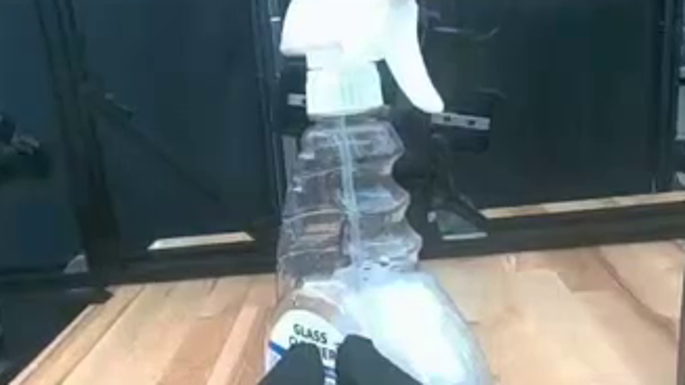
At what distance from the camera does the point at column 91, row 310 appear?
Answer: about 69.6 centimeters
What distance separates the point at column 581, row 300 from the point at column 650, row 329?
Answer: about 7.8 centimeters
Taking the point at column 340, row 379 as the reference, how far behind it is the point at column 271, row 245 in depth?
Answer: about 73.2 centimeters
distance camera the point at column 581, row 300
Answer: about 62.2 centimeters
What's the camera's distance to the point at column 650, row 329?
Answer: about 55.0 centimeters
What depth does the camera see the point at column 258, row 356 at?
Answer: about 56.0 centimeters
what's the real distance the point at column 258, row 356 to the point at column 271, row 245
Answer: about 27.4 centimeters
